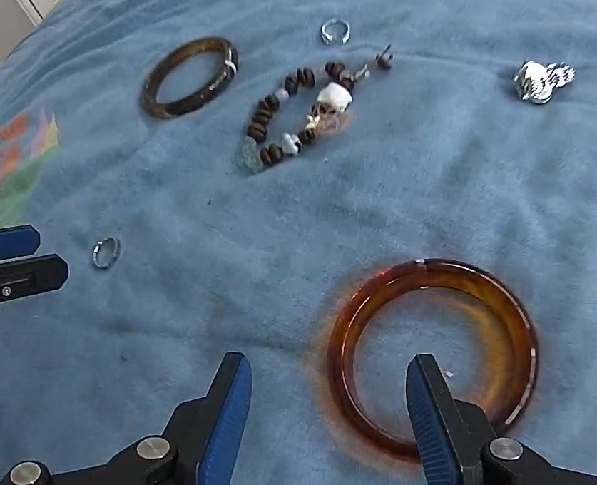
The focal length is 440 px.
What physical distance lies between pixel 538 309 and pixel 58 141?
353mm

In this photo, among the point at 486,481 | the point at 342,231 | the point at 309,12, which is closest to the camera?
the point at 486,481

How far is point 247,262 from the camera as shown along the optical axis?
0.646 ft

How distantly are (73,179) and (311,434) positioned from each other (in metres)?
0.243

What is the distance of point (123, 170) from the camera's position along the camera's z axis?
26.8cm

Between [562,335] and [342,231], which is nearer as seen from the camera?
[562,335]

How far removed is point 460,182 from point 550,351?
0.266 ft

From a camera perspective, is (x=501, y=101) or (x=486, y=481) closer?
(x=486, y=481)

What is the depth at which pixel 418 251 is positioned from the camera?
170 millimetres

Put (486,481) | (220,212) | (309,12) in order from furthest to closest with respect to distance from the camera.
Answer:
(309,12)
(220,212)
(486,481)

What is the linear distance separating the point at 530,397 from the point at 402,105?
150 mm

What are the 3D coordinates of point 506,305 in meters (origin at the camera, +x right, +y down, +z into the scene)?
(0.075, 0.023, 0.145)

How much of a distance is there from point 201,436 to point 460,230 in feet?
0.428

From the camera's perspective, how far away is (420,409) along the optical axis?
0.098 meters

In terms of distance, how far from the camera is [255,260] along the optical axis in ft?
0.642

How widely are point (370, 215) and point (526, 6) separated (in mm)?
192

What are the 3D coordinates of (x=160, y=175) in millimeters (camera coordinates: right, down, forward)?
(-83, -40, 253)

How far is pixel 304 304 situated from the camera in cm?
17.6

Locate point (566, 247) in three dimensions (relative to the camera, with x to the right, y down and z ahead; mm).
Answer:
(104, 1, 149)

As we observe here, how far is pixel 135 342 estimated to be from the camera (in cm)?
20.1

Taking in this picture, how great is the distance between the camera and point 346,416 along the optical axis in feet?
0.487

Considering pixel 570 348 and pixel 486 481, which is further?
pixel 570 348

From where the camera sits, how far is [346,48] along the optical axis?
0.251 meters
